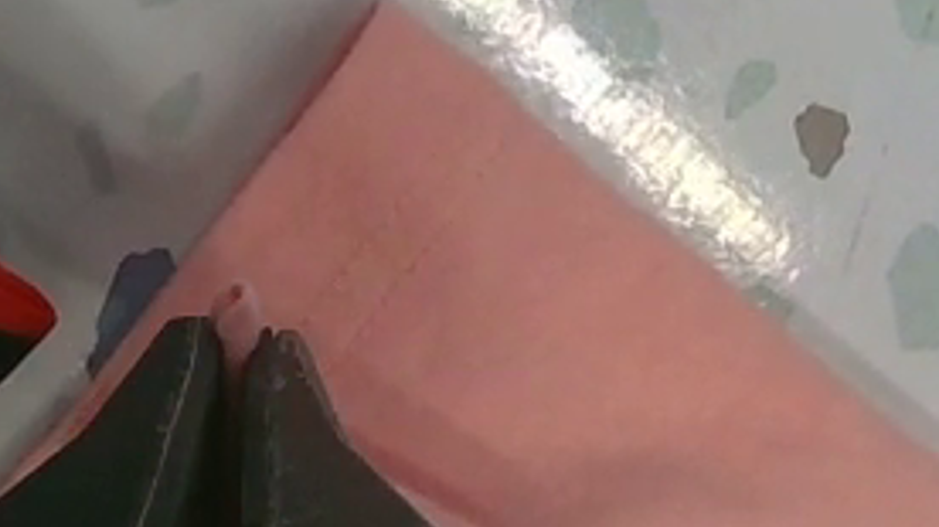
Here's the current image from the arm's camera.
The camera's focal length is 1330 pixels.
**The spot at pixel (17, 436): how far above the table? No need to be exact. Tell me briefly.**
Its height is 0 millimetres.

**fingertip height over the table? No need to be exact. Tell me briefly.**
I'd estimate 40 millimetres.

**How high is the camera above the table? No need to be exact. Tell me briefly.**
The camera is at 180 millimetres.

